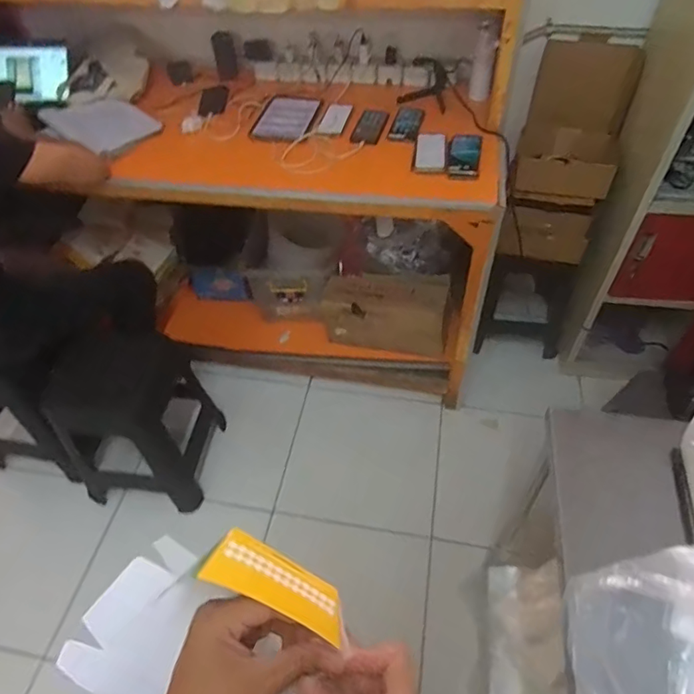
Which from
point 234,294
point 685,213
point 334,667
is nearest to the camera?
point 334,667

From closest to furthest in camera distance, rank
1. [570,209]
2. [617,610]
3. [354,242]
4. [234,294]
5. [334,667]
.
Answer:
[334,667]
[617,610]
[570,209]
[354,242]
[234,294]

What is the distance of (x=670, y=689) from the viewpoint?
60.0 centimetres

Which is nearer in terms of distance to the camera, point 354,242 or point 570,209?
point 570,209

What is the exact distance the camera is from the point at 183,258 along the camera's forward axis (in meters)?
1.919

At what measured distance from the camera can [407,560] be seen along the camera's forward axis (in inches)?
62.72

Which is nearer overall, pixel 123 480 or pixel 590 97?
pixel 590 97

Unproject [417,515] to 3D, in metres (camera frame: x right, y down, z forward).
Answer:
(0.226, 0.538, 1.646)

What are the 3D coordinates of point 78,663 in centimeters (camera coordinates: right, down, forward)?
(-24.0, 28.3, 46.2)

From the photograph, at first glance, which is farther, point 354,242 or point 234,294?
point 234,294

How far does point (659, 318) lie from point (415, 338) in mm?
796

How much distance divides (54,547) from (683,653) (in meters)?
1.733

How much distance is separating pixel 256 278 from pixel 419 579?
1161 mm

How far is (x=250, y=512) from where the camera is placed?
1.813 m

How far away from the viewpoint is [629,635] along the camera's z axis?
640 millimetres

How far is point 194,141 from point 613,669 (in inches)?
59.24

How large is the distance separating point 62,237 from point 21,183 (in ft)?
2.114

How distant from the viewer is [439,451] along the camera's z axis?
1761 millimetres

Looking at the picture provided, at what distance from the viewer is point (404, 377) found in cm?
181.4

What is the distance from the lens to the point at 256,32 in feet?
5.290

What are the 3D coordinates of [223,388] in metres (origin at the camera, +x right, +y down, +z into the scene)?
(-0.451, 0.151, 1.876)

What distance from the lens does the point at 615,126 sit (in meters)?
1.551

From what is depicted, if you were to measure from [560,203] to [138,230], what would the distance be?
4.859 feet
